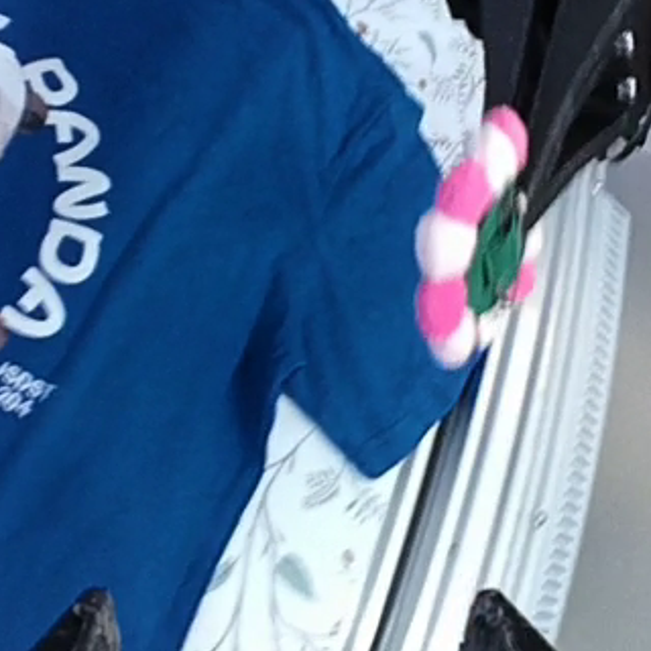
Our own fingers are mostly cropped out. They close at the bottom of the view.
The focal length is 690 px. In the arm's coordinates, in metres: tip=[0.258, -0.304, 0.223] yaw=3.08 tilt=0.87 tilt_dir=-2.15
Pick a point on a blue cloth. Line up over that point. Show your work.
Blue cloth: pixel (1, 269)
Going straight down, the gripper lands at: (35, 513)
Gap right in the picture ≈ -0.024 m
Gap up in the picture ≈ 0.108 m
Picture right, in the arm's axes = (cos(yaw), sin(yaw)) = (cos(3.08), sin(3.08)) = (-0.998, 0.062)
Picture up, in the arm's axes = (-sin(yaw), cos(yaw)) = (-0.062, -0.998)
Move = gap right · picture right + gap up · picture up = -0.024 · (-0.998, 0.062) + 0.108 · (-0.062, -0.998) = (0.017, -0.109) m
Target = tip + move = (0.258, -0.304) + (0.017, -0.109) = (0.275, -0.413) m
Distance to move = √(0.017² + (-0.109)²) = 0.110 m
Lined up to begin with (within 0.02 m)? 0.110 ≥ 0.02, so no
